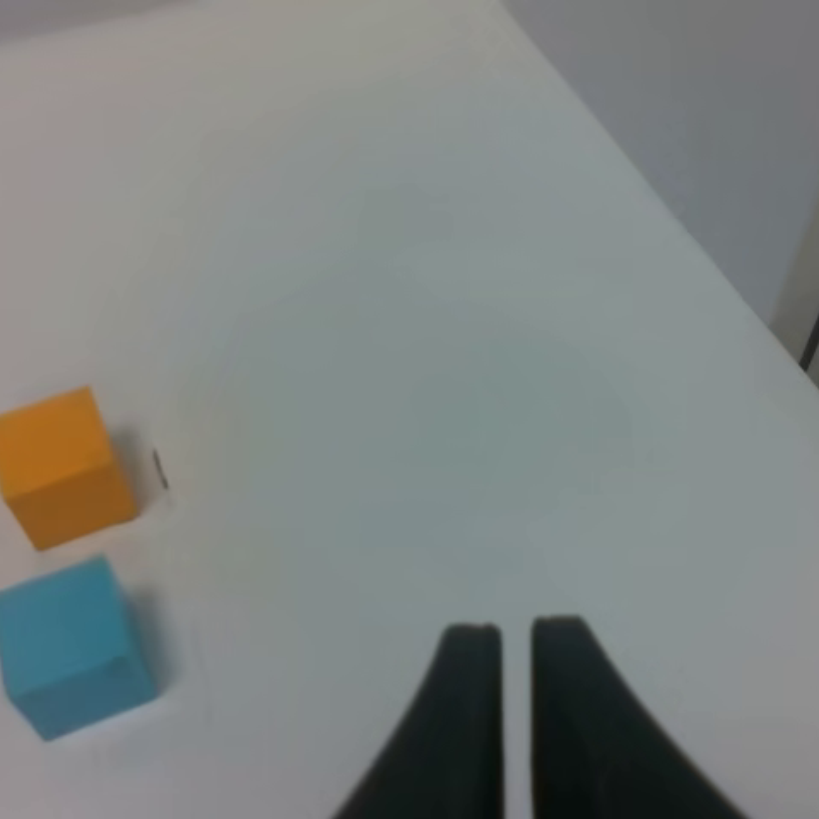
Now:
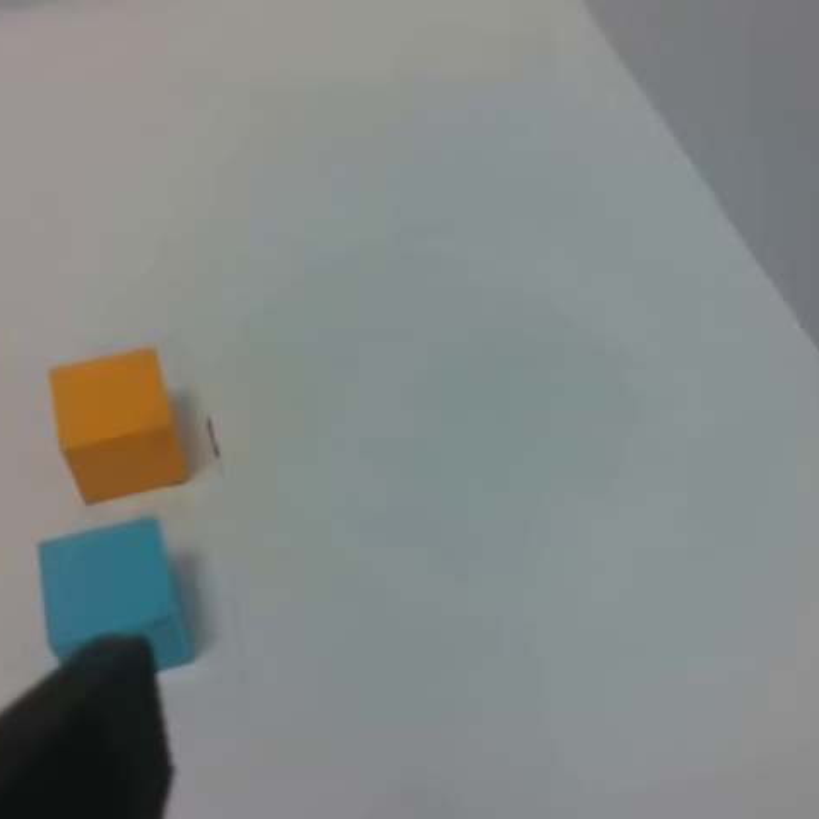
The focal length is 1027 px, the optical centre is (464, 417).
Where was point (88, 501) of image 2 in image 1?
[38, 547]
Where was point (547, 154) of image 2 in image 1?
[473, 149]
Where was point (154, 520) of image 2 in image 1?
[104, 561]
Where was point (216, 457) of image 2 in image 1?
[165, 489]
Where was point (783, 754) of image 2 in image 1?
[758, 721]
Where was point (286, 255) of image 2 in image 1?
[219, 278]
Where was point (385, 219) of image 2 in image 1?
[316, 231]
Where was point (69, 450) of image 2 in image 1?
[12, 499]
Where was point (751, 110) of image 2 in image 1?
[667, 84]
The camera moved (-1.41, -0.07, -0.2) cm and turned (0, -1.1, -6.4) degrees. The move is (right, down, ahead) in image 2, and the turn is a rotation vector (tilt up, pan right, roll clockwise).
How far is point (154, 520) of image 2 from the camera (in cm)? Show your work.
Match in image 1: (104, 561)
Lens distortion: small
Corrected for the turn = (104, 561) rotated by (0, 1.1, 6.4) degrees = (112, 520)
Shift in x = 112 - 154 = -42 px
Pixels from centre = 112 - 464 = -352 px
Depth = (focal length × move right - pixels from centre × move ahead) / shift = (1027 × (-1.41) - (-352) × (-0.2)) / (-42) = (-1448.07 - 70.4) / (-42) = -1518.47 / (-42) = 36.2 cm
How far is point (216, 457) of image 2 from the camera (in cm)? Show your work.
Match in image 1: (165, 489)
Lens distortion: small
Corrected for the turn = (165, 489) rotated by (0, 1.1, 6.4) degrees = (180, 456)
Shift in x = 180 - 216 = -36 px
Pixels from centre = 180 - 464 = -284 px
Depth = (focal length × move right - pixels from centre × move ahead) / shift = (1027 × (-1.41) - (-284) × (-0.2)) / (-36) = (-1448.07 - 56.8) / (-36) = -1504.87 / (-36) = 41.8 cm
